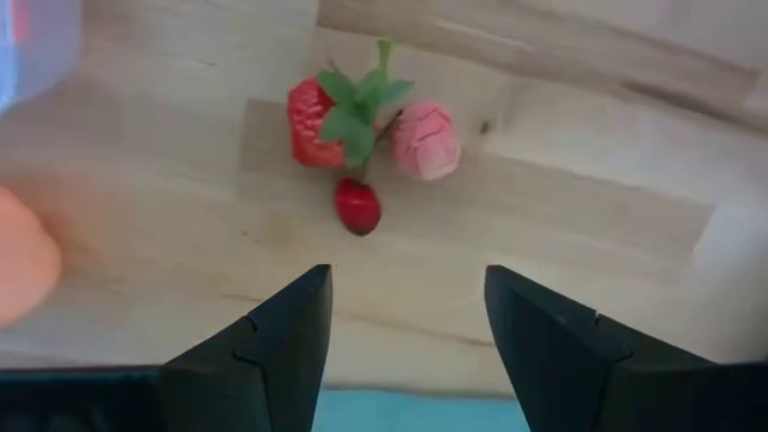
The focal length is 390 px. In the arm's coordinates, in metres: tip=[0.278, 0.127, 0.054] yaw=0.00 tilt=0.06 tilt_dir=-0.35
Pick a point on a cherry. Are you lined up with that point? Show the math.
Cherry: at (358, 207)
Going straight down, the gripper lands at: (398, 205)
Gap right in the picture ≈ -0.017 m
Gap up in the picture ≈ 0.005 m
Picture right, in the arm's axes = (cos(yaw), sin(yaw)) = (cos(0.00), sin(0.00)) = (1.000, 0.000)
Picture up, in the arm's axes = (-sin(yaw), cos(yaw)) = (0.000, 1.000)
Move = gap right · picture right + gap up · picture up = -0.017 · (1.000, 0.000) + 0.005 · (0.000, 1.000) = (-0.017, 0.005) m
Goal = tip + move = (0.278, 0.127) + (-0.017, 0.005) = (0.261, 0.132) m
Length of the move = √((-0.017)² + 0.005²) = 0.018 m
Lined up (within 0.02 m)? 0.018 < 0.02, so yes
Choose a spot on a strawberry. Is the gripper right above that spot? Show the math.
Strawberry: at (315, 120)
Going straight down, the gripper lands at: (398, 205)
Gap right in the picture ≈ -0.031 m
Gap up in the picture ≈ 0.039 m
Picture right, in the arm's axes = (cos(yaw), sin(yaw)) = (cos(0.00), sin(0.00)) = (1.000, 0.000)
Picture up, in the arm's axes = (-sin(yaw), cos(yaw)) = (0.000, 1.000)
Move = gap right · picture right + gap up · picture up = -0.031 · (1.000, 0.000) + 0.039 · (0.000, 1.000) = (-0.031, 0.039) m
Goal = tip + move = (0.278, 0.127) + (-0.031, 0.039) = (0.247, 0.166) m
Length of the move = √((-0.031)² + 0.039²) = 0.050 m
Lined up (within 0.02 m)? 0.050 ≥ 0.02, so no
